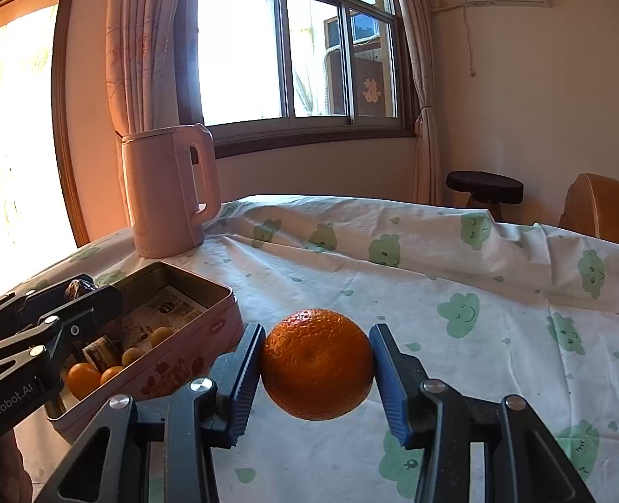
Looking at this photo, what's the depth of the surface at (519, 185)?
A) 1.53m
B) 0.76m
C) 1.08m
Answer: A
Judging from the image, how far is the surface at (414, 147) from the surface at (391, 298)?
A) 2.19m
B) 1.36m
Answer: A
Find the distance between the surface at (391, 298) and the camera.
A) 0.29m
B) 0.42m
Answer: A
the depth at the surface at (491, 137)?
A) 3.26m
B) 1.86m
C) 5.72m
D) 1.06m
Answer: B
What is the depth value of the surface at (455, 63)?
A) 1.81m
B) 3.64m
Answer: A
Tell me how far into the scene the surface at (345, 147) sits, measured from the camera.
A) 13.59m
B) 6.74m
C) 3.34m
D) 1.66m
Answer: D
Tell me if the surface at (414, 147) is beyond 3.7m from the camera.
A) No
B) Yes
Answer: A
